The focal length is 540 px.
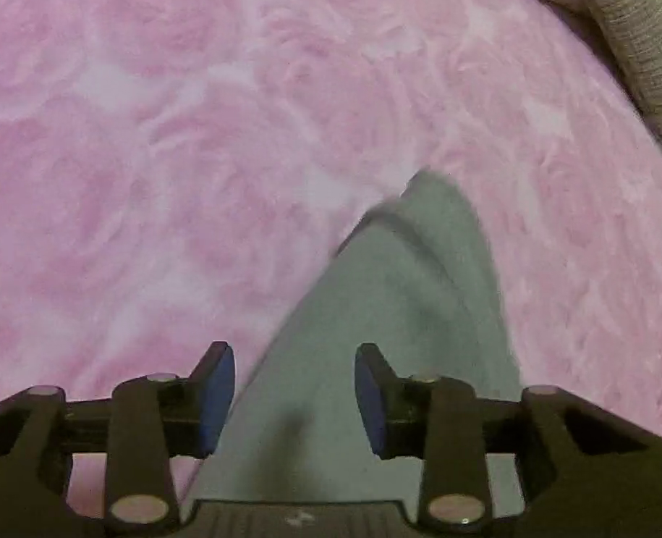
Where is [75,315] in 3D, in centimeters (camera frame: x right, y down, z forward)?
(-11.8, 2.3, 23.1)

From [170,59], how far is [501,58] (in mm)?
362

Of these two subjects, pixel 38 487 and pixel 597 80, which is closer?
pixel 38 487

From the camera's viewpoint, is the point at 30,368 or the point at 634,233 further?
the point at 634,233

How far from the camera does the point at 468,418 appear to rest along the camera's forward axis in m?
0.088

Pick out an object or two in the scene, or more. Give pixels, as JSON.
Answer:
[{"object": "grey pants", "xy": [388, 344]}]

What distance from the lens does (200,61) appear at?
1.014ft

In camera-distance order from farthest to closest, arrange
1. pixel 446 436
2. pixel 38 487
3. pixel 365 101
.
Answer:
pixel 365 101 > pixel 446 436 > pixel 38 487

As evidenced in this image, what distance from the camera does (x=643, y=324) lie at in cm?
52.2

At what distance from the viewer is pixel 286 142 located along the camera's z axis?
1.080 feet

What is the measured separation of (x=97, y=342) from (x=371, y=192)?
20.1cm

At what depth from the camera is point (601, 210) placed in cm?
53.4

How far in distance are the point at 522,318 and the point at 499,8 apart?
14.58 inches

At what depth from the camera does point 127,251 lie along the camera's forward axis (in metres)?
0.253

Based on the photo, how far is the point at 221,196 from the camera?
0.960 ft

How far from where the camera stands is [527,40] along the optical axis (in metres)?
0.563

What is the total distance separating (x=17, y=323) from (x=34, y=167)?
79 millimetres

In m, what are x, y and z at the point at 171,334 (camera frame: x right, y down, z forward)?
(-0.078, 0.033, 0.255)
